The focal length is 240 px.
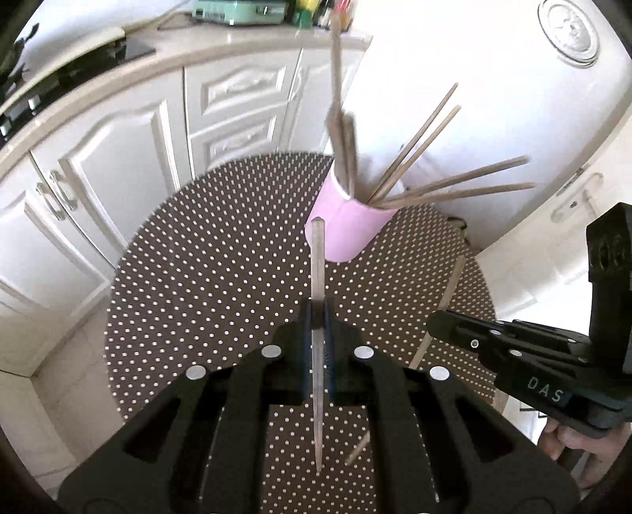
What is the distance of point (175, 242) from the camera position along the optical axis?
25.1cm

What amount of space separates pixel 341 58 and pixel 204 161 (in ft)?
2.203

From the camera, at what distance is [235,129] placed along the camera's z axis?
2.301 ft

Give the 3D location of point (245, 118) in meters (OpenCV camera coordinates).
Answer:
(-0.234, -0.411, 0.700)

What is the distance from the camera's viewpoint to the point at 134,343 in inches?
7.23

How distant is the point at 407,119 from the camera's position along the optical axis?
0.923 metres

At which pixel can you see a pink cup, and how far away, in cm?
(347, 227), 23.7 cm

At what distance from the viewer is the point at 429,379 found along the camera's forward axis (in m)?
0.061

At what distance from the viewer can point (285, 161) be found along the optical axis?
364 mm

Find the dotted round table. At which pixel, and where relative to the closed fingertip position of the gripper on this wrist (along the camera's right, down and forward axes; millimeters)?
(205, 253), offset (-127, -24, 127)

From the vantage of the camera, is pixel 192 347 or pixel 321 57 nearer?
pixel 192 347

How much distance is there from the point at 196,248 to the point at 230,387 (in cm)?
22.9

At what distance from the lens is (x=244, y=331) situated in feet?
0.751

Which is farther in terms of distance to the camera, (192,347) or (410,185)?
(410,185)

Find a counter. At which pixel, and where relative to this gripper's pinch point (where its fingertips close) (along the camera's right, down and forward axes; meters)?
[197,51], offset (-0.271, -0.471, 0.242)

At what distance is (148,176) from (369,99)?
966 millimetres

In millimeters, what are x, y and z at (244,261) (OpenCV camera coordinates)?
(-82, 19, 267)

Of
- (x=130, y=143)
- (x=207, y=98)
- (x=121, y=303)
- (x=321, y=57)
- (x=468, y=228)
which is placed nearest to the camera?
(x=121, y=303)

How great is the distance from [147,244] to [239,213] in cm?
12.5

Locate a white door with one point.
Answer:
(550,244)

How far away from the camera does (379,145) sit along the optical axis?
109.9 cm
